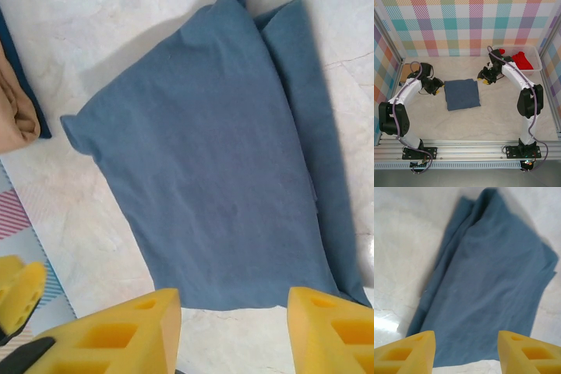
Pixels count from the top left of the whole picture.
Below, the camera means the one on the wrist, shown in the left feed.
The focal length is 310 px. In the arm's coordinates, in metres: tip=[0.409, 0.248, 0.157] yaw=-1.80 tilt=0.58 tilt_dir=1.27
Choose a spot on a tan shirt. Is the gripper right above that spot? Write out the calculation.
Tan shirt: pixel (5, 117)
Spot straight below the gripper: (350, 164)
Offset right in the picture ≈ -0.395 m
Offset up in the picture ≈ 0.002 m
Picture right, in the arm's axes = (cos(yaw), sin(yaw)) = (cos(-1.80), sin(-1.80)) = (-0.227, -0.974)
Picture up, in the arm's axes = (-sin(yaw), cos(yaw)) = (0.974, -0.227)
Move = offset right × picture right + offset up × picture up = -0.395 × (-0.227, -0.974) + 0.002 × (0.974, -0.227) = (0.092, 0.384) m
New position = tip + move = (0.409, 0.248) + (0.092, 0.384) = (0.501, 0.632) m
Length of the move = √(0.092² + 0.384²) = 0.395 m
Lined up (within 0.02 m)? 0.395 ≥ 0.02, so no
